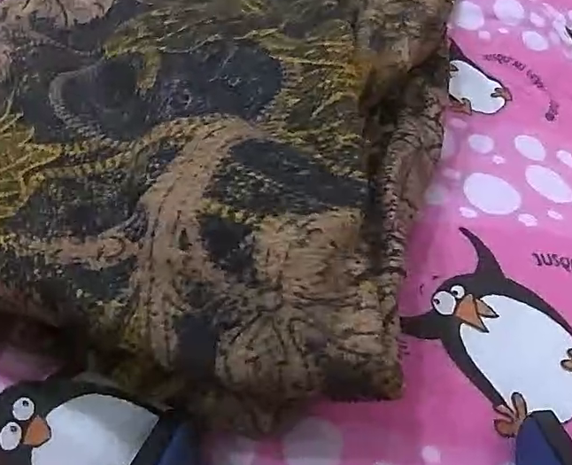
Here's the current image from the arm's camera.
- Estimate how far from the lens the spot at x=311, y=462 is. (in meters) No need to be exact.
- 0.10 meters
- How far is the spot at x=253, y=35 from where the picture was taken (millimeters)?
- 159 millimeters
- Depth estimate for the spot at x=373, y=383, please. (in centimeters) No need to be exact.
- 10 centimeters
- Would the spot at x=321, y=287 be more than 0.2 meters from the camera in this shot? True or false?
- false
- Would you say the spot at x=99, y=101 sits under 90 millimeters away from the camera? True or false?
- false
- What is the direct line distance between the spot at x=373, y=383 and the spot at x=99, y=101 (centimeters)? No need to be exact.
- 11 centimeters
